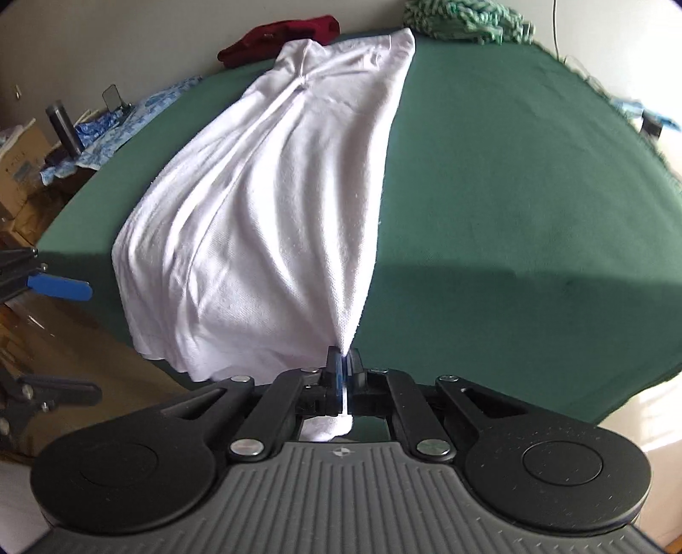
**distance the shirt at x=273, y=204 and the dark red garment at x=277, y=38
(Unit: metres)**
I'd say 0.58 metres.

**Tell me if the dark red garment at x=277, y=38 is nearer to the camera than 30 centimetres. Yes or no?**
No.

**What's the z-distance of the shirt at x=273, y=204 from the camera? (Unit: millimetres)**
Roughly 185 millimetres from the viewpoint.

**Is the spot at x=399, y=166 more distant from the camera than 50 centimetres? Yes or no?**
No.

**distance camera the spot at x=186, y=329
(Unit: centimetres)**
16 centimetres, roughly.

